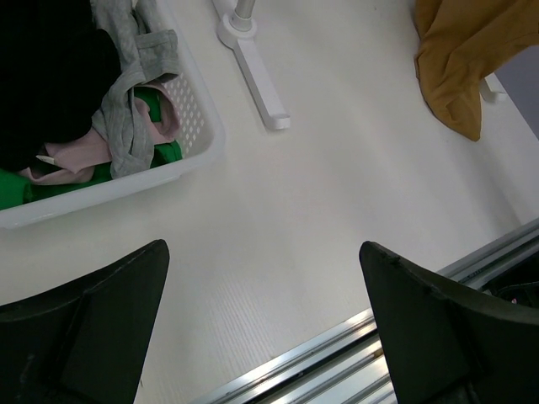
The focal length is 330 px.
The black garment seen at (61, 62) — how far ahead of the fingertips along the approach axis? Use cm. 18.2 centimetres
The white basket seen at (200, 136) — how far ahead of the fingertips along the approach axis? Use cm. 20.4 centimetres
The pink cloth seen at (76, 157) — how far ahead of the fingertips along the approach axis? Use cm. 14.8 centimetres
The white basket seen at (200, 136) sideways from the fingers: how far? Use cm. 7.5 centimetres left
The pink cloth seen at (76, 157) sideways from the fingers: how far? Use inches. 7.1 inches left
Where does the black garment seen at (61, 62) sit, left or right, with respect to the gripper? left
